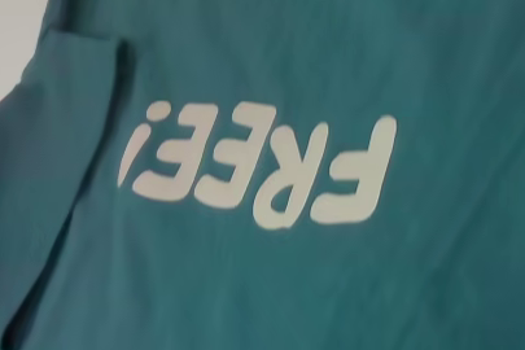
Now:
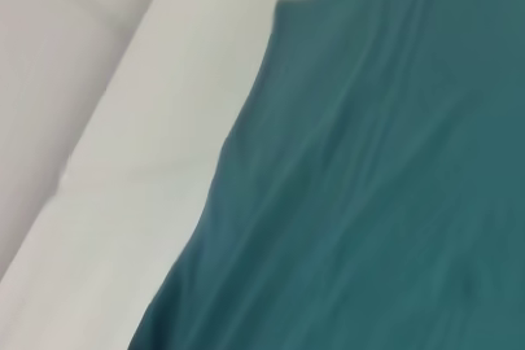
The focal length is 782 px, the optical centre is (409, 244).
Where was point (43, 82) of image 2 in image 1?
out of view
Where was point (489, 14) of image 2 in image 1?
out of view
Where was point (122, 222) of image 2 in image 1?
out of view
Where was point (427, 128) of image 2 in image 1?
out of view
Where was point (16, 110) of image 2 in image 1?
out of view
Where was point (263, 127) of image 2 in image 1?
out of view
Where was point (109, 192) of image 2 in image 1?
out of view
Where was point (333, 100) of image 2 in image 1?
out of view
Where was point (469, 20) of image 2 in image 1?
out of view
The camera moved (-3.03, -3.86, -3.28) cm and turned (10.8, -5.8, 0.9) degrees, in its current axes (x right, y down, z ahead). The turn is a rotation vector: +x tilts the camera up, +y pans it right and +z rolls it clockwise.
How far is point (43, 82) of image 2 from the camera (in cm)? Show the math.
Same point in image 1: out of view, so can't triangulate
Estimated depth ≈ 89.5 cm
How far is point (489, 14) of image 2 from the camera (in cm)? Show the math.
Same point in image 1: out of view, so can't triangulate
Estimated depth ≈ 51.8 cm
